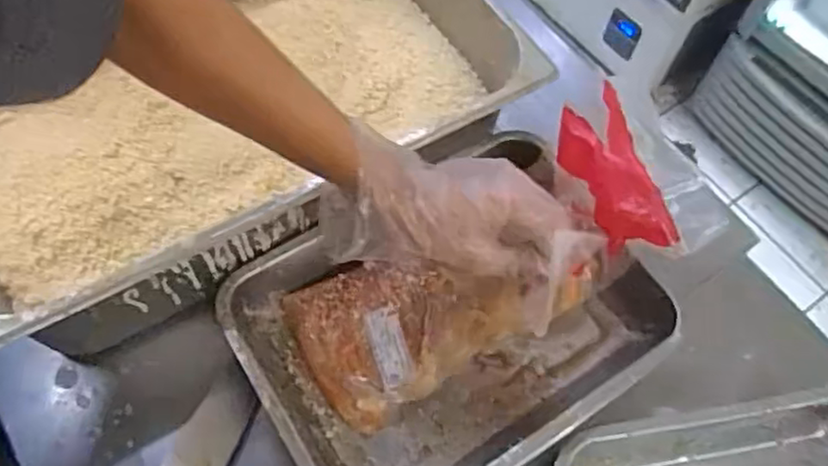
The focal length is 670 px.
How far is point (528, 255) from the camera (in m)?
0.56
